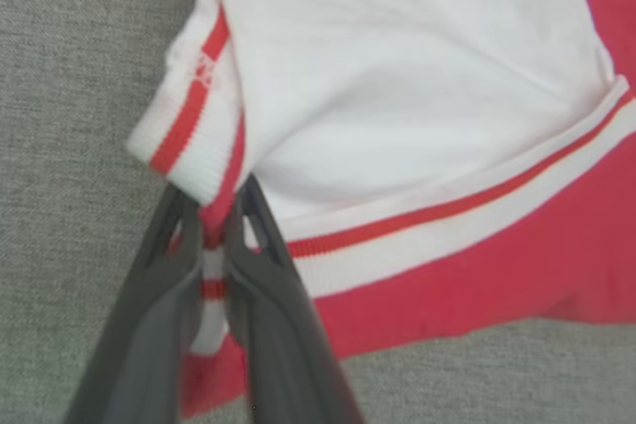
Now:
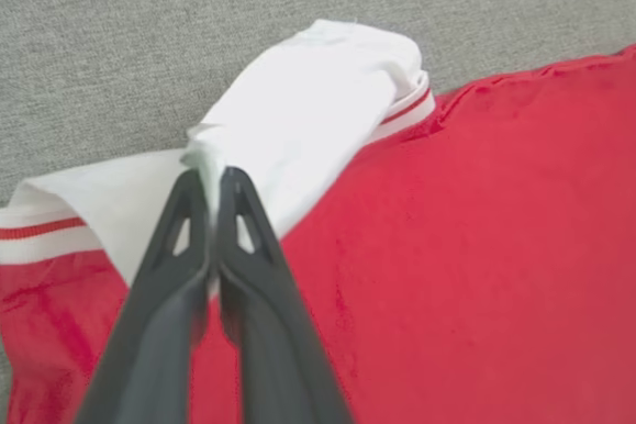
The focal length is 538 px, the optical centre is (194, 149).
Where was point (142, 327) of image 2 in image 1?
on the gripper
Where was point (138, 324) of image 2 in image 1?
on the gripper
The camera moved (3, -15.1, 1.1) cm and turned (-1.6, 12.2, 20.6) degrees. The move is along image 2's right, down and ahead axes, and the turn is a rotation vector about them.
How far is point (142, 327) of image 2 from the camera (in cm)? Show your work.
Match in image 1: it moves with the camera, so can't triangulate
Depth by eye ≈ 6.8 cm
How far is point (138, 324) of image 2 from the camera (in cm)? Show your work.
Match in image 1: it moves with the camera, so can't triangulate
Depth by eye ≈ 6.9 cm
